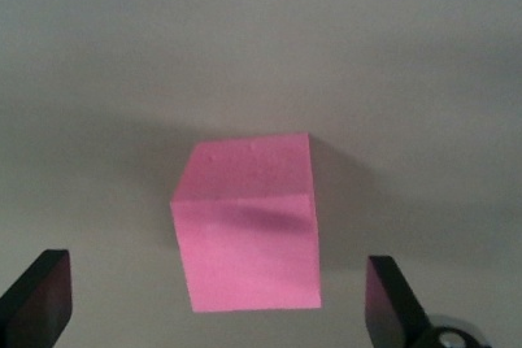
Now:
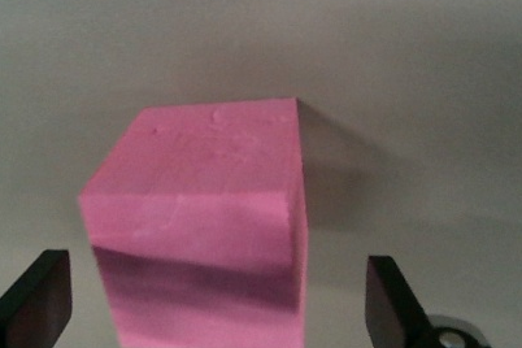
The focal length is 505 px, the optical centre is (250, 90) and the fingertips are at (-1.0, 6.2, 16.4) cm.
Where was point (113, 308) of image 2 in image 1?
[189, 281]
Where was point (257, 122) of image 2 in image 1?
[283, 150]
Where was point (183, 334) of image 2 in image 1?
[237, 297]
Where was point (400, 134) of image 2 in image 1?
[385, 157]
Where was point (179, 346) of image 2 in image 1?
[235, 306]
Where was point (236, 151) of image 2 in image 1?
[272, 170]
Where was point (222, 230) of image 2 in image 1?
[267, 222]
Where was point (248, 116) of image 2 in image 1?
[275, 146]
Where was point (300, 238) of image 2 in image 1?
[315, 229]
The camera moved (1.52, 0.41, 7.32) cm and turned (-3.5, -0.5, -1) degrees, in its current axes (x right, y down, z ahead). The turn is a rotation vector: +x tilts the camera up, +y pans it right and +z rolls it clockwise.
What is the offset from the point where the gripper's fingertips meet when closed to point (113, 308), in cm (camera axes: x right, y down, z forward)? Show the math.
Match in image 1: (189, 281)
Lens distortion: small
With the camera's turn undone = (189, 281) rotated by (3.5, 0.5, 1) degrees = (192, 245)
Shift in x = 192 - 113 = 79 px
Pixels from centre = 192 - 250 = -58 px
Depth = (focal length * move right - pixels from centre * move ahead) / shift = (505 * 1.52 - (-58) * 7.32) / 79 = (767.6 - (-424.56)) / 79 = 1192.16 / 79 = 15.1 cm
Right of the camera = (x - centre x) * depth / focal length = (113 - 250) * 15.1 / 505 = -4.1 cm
Down from the camera = (y - centre y) * depth / focal length = (308 - 90) * 15.1 / 505 = 6.5 cm
From the fingertips = (right, down, depth) - fingertips = (-4.1, 6.5, 15.1) - (-1.0, 6.2, 16.4) = (-3.1, 0.3, -1.3) cm
Would the fingertips close on that exact spot? maybe
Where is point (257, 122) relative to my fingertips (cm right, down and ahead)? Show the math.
Match in image 1: (283, 150)
Lens distortion: small
With the camera's turn undone = (283, 150) rotated by (3.5, 0.5, 1) degrees = (286, 120)
Shift in x = 286 - 257 = 29 px
Pixels from centre = 286 - 250 = 36 px
Depth = (focal length * move right - pixels from centre * move ahead) / shift = (505 * 1.52 - 36 * 7.32) / 29 = (767.6 - 263.52) / 29 = 504.08 / 29 = 17.4 cm
Right of the camera = (x - centre x) * depth / focal length = (257 - 250) * 17.4 / 505 = 0.2 cm
Down from the camera = (y - centre y) * depth / focal length = (122 - 90) * 17.4 / 505 = 1.1 cm
From the fingertips = (right, down, depth) - fingertips = (0.2, 1.1, 17.4) - (-1.0, 6.2, 16.4) = (1.2, -5.1, 1.0) cm
Would the fingertips close on that exact spot? no
